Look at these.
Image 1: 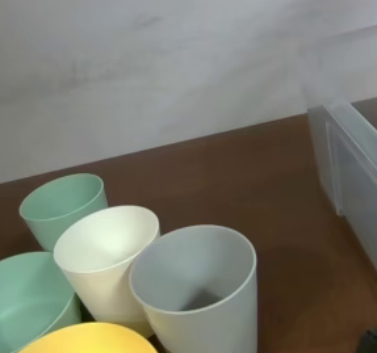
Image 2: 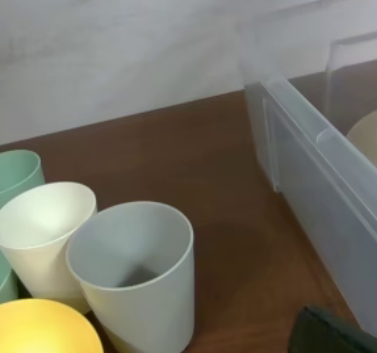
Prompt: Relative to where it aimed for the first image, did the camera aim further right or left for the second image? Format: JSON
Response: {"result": "right"}

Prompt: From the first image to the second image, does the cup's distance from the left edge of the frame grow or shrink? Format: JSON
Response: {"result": "shrink"}

